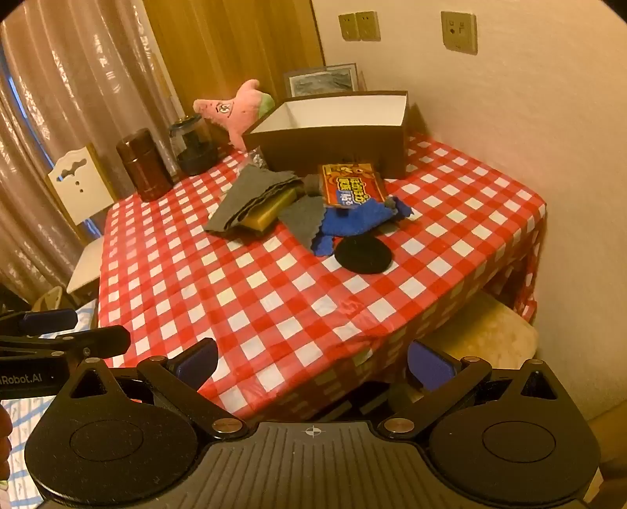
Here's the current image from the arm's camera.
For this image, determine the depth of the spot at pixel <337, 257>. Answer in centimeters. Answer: 43.3cm.
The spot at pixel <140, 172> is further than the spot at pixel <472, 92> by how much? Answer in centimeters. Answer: 19.9cm.
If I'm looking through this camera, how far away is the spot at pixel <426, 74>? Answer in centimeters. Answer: 52.8cm.
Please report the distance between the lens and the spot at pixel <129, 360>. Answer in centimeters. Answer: 37.8cm.
